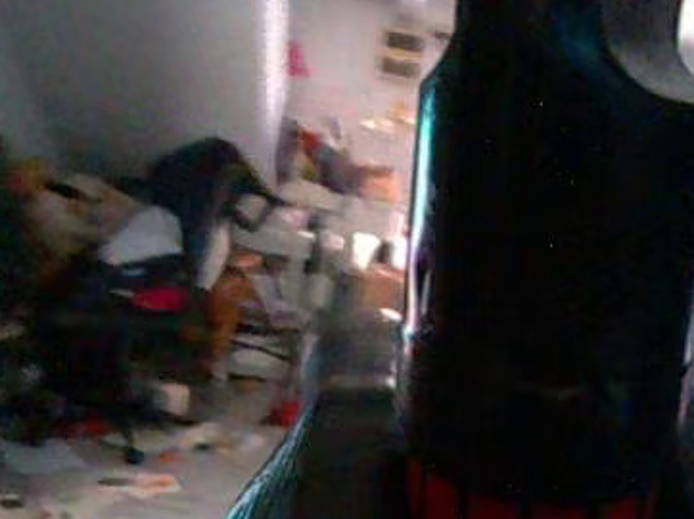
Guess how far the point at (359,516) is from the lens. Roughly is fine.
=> 6 cm
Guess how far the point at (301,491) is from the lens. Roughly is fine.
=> 6 cm
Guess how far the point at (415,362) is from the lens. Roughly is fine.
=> 6 cm
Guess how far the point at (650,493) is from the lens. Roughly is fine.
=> 6 cm
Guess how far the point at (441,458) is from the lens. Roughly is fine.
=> 6 cm
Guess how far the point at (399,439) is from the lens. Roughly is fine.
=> 7 cm
